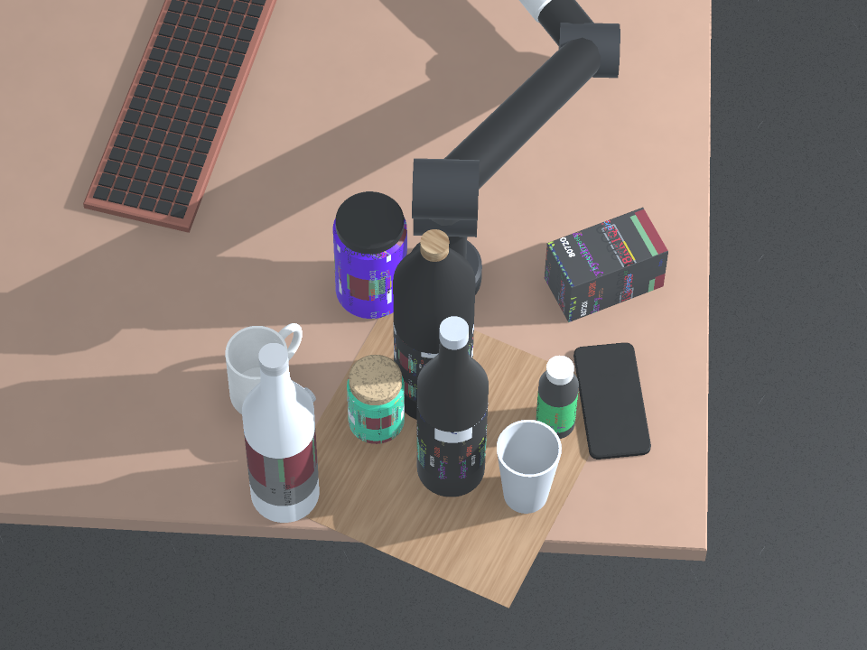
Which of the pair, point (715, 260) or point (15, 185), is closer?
point (15, 185)

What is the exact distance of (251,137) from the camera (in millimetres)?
3352

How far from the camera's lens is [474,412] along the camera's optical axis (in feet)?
9.691

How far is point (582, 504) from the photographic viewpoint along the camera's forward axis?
3102 mm

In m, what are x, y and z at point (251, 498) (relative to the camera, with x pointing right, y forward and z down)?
(-0.201, 3.099, 0.192)

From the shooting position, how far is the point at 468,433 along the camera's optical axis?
9.799ft

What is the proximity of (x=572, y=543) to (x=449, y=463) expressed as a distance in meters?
0.168

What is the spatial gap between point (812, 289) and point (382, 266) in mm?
1241

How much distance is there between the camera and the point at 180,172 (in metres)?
3.305

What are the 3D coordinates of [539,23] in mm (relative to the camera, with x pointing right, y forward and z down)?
(130, 3443, -371)

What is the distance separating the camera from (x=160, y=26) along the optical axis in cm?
341.9

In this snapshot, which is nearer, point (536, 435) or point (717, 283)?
point (536, 435)

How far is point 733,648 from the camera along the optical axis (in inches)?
153.28

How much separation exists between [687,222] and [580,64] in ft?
0.740

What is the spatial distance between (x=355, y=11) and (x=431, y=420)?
69.2cm

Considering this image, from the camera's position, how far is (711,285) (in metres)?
4.198

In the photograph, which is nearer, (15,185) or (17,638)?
(15,185)
